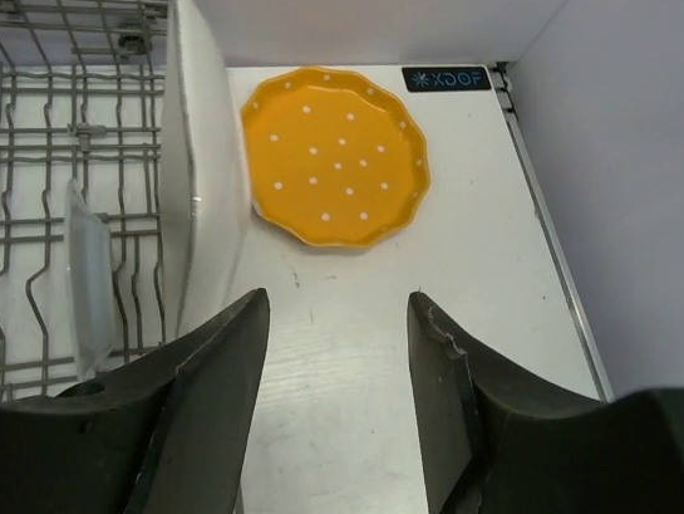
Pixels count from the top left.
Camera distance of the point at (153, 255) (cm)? Approx. 42.6 centimeters.
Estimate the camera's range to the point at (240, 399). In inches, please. Approx. 4.4 inches.
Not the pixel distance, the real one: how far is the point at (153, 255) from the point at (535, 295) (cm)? Approx. 37.2 centimeters.
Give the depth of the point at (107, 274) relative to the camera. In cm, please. Approx. 30.6 centimeters.
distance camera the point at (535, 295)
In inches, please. Approx. 19.8 inches.
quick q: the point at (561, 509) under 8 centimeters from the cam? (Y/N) Y.
